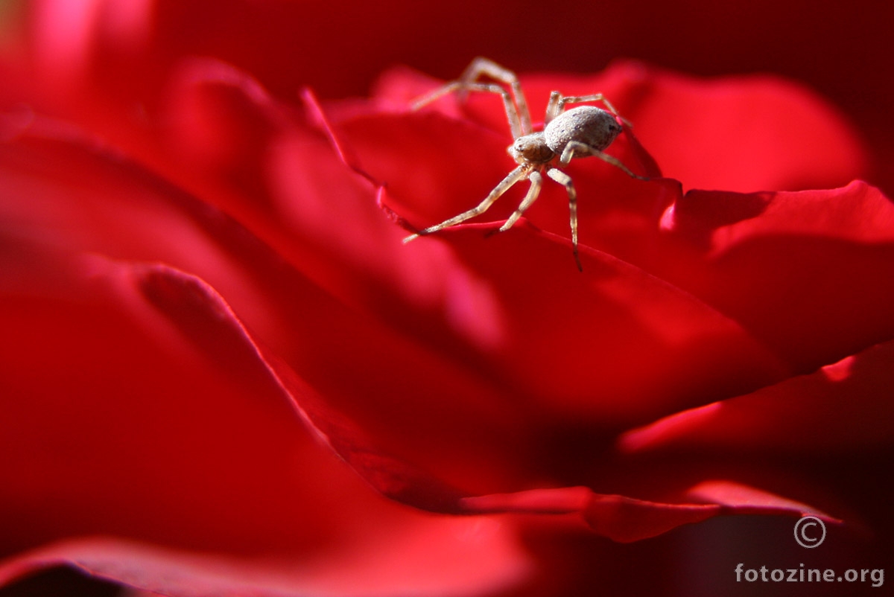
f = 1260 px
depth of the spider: 0.07 m
